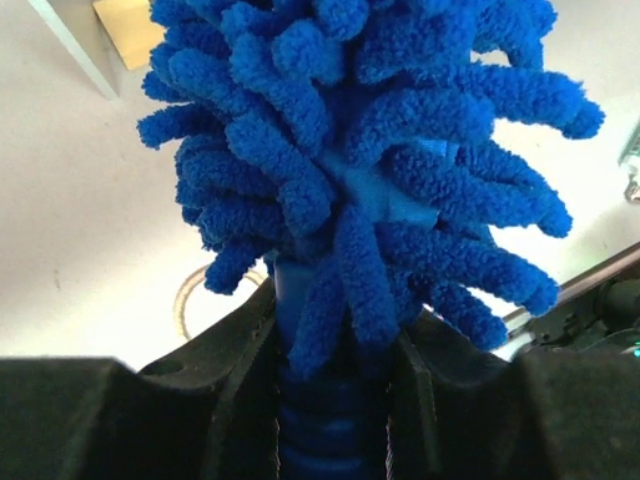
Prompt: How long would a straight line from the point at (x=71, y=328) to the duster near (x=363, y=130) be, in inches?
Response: About 17.4 in.

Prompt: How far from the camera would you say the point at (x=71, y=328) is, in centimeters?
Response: About 45.0 cm.

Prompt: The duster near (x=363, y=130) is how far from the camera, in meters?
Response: About 0.085 m.

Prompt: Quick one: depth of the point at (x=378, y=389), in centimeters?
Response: About 10.0 cm.

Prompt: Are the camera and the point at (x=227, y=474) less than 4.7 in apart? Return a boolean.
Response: True

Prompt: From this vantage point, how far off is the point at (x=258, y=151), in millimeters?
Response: About 88 mm.

